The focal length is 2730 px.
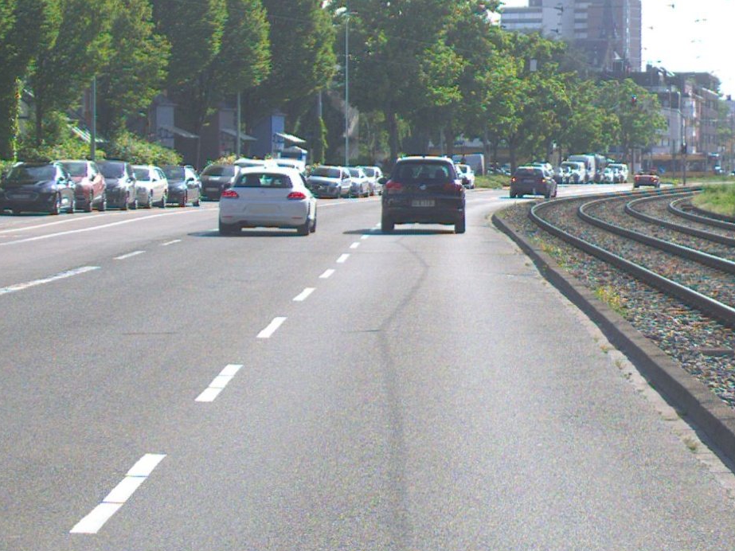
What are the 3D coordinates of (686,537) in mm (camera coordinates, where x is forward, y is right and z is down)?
(11378, 1333, 1083)

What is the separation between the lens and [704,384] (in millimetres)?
17769

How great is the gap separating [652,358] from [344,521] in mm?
9727

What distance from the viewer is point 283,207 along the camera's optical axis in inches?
2098

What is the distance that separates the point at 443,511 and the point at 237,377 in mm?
6909

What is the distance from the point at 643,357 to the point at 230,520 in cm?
1003

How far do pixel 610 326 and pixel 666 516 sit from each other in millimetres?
13327

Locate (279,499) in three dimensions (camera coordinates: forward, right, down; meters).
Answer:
(12.44, -0.40, 1.01)

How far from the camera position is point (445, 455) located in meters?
14.4

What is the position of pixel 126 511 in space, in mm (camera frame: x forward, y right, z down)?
(11996, -1050, 1020)

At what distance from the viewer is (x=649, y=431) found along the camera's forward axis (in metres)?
15.7

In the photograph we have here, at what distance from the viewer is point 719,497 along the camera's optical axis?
12754mm

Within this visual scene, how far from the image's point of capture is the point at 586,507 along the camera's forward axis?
12.3m

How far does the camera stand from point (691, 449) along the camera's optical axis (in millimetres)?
14841

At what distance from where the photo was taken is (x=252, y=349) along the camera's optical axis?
70.4 feet

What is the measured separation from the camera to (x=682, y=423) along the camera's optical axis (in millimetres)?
16272
